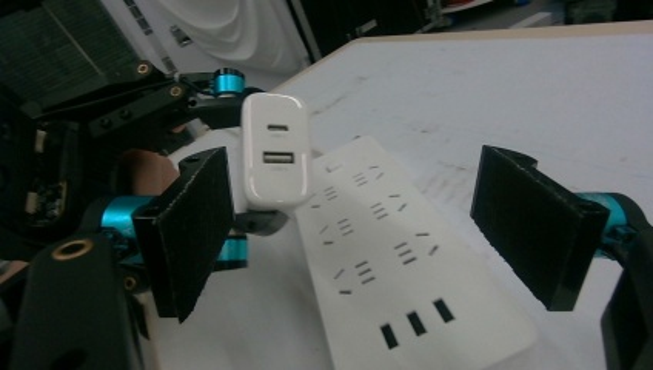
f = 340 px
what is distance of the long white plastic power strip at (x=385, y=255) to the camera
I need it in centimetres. 19.3 cm
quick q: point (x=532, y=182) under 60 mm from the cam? no
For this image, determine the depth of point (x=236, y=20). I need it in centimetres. 164.4 cm
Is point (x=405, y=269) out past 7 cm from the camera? yes
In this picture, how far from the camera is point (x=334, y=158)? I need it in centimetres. 29.7 cm
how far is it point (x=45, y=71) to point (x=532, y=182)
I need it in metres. 2.180 m
